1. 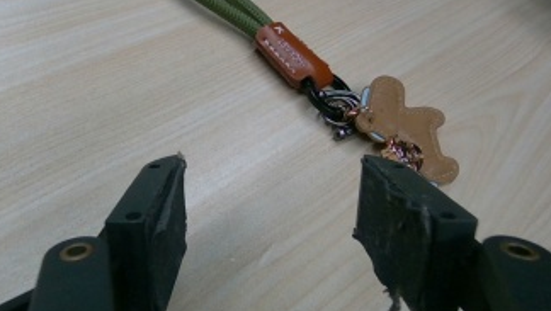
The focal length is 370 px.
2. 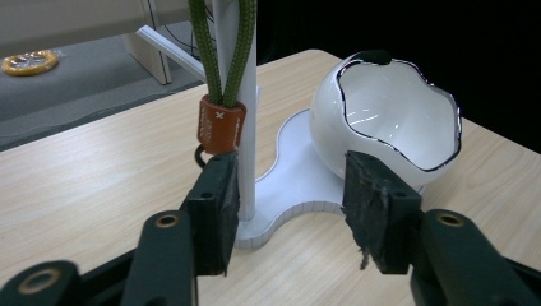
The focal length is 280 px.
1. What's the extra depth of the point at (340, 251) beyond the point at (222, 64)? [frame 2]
94 mm
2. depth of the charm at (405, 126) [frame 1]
167 mm
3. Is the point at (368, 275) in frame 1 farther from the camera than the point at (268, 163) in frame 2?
no
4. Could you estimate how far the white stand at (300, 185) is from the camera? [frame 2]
265 mm
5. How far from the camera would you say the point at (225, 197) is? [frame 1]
137 mm
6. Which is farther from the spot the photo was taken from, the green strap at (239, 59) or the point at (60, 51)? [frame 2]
the point at (60, 51)
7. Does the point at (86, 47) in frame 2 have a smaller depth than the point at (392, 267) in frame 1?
no
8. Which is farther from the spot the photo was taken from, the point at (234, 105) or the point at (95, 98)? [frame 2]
the point at (95, 98)
